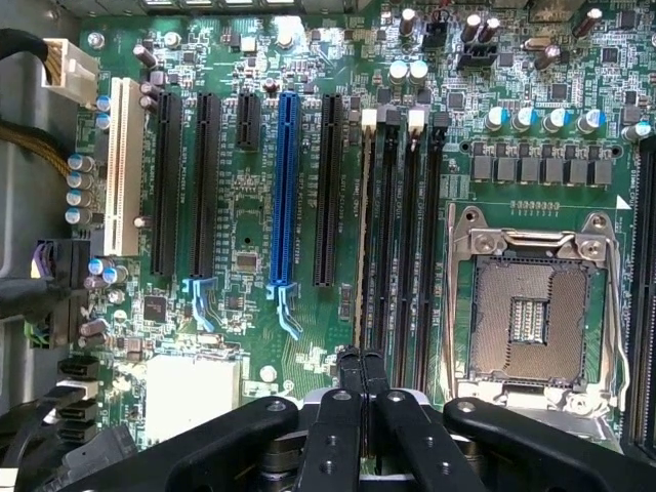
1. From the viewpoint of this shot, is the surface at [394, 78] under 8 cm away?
no
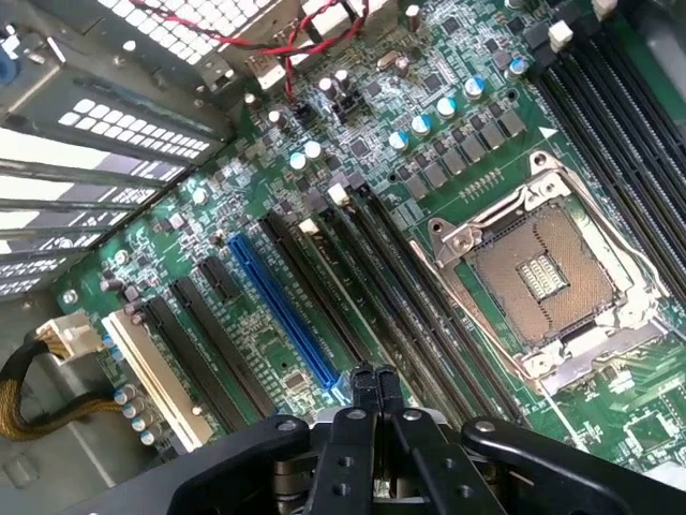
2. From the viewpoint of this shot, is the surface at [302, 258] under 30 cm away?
yes
